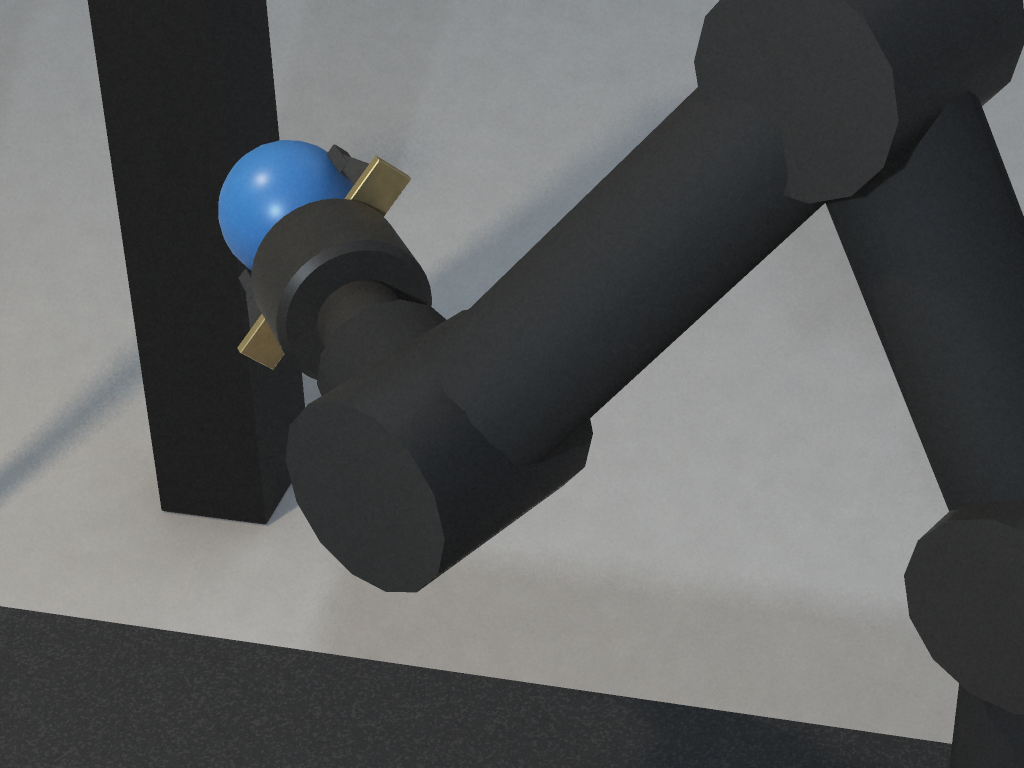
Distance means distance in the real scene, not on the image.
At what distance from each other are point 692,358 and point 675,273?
79.21 inches

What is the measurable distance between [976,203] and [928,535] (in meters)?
0.130

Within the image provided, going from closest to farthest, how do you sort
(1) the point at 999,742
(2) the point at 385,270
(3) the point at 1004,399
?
(3) the point at 1004,399, (1) the point at 999,742, (2) the point at 385,270

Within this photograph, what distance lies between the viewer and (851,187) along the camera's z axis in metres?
0.732

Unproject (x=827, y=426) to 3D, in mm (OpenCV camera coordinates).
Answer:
(408, 55, 2618)

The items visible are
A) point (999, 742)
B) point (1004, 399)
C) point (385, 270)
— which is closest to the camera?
point (1004, 399)

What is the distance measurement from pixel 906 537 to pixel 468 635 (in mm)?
545

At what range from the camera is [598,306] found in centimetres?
77.5

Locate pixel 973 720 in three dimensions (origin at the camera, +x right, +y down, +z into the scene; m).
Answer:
(0.190, 0.138, 0.831)

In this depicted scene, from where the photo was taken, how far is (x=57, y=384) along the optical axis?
275.7 centimetres

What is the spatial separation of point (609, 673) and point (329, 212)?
134.2cm

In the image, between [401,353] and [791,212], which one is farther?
[401,353]

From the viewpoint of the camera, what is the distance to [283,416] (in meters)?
2.479

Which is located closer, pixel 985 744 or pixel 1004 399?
pixel 1004 399

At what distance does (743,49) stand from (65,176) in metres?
2.706

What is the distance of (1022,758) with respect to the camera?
0.818 metres

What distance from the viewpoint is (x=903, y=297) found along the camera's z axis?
0.756m

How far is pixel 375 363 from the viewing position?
2.728 feet

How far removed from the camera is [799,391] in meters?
2.692

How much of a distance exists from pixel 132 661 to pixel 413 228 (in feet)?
6.869

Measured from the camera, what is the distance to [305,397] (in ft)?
8.897

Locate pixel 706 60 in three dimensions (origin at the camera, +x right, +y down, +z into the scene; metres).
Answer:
(0.072, -0.120, 0.750)
